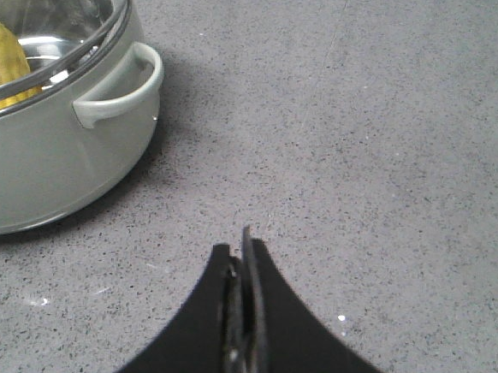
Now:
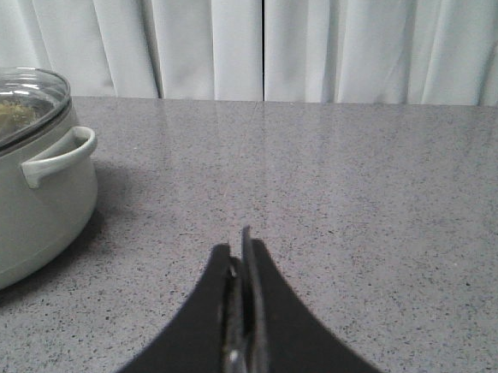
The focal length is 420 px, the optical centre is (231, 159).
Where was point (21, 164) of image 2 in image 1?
[73, 103]
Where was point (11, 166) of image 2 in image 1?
[61, 106]
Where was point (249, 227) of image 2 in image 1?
[329, 175]
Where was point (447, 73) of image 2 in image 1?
out of view
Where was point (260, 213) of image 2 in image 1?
[343, 157]
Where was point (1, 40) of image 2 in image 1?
out of view
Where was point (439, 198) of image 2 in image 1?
out of view
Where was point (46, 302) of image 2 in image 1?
[104, 237]
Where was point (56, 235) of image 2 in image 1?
[114, 170]
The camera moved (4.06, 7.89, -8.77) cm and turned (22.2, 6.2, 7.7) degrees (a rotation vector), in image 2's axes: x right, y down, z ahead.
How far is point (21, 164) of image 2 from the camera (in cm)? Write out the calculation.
Same point in image 1: (73, 103)
Lens distortion: small
Corrected for the turn = (73, 103) rotated by (-22.2, -6.2, -7.7) degrees = (16, 297)
Parallax in y = 297 - 164 = 133 px
Pixels from centre = 297 - 159 = 138 px
Depth = (focal length * move down - pixels from centre * move ahead) / parallax = (420 * 7.89 - 138 * (-8.77)) / 133 = (3313.8 - (-1210.26)) / 133 = 4524.06 / 133 = 34.0 cm
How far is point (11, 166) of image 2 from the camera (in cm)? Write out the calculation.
Same point in image 1: (61, 106)
Lens distortion: small
Corrected for the turn = (61, 106) rotated by (-22.2, -6.2, -7.7) degrees = (2, 302)
Parallax in y = 302 - 166 = 136 px
Pixels from centre = 302 - 159 = 143 px
Depth = (focal length * move down - pixels from centre * move ahead) / parallax = (420 * 7.89 - 143 * (-8.77)) / 136 = (3313.8 - (-1254.11)) / 136 = 4567.91 / 136 = 33.6 cm
